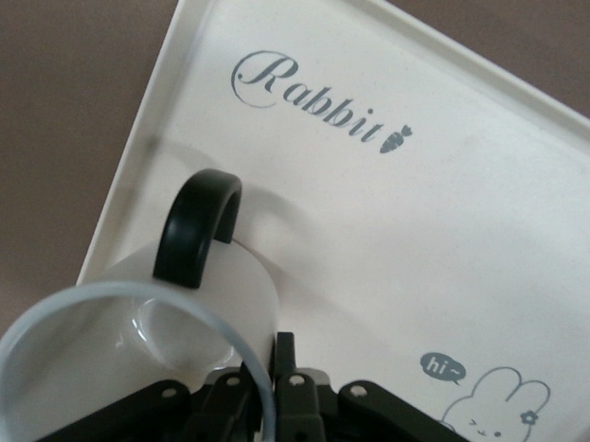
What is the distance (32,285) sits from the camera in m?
0.21

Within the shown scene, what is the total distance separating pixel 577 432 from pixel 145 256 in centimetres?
25.4

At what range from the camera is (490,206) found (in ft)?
0.57

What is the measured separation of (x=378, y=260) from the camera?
18.5 cm

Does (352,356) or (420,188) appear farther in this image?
(352,356)

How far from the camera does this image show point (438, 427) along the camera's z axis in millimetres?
96

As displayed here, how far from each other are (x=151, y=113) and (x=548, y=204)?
0.19 m

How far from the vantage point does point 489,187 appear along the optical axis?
172 mm

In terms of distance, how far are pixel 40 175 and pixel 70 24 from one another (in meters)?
0.08

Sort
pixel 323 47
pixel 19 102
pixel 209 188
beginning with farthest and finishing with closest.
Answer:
pixel 19 102
pixel 323 47
pixel 209 188

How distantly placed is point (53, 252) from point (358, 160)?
0.562ft

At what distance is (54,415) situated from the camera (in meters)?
0.15

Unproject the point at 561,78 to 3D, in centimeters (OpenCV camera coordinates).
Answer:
(11.8, -6.3, 16.2)

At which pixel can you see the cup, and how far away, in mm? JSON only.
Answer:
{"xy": [133, 366], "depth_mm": 190}

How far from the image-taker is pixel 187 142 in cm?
17.4

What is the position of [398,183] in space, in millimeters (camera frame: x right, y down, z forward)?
(49, -18, 174)

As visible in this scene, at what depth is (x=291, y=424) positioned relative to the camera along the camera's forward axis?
0.09 metres

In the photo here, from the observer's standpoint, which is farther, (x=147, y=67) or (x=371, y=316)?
(x=371, y=316)
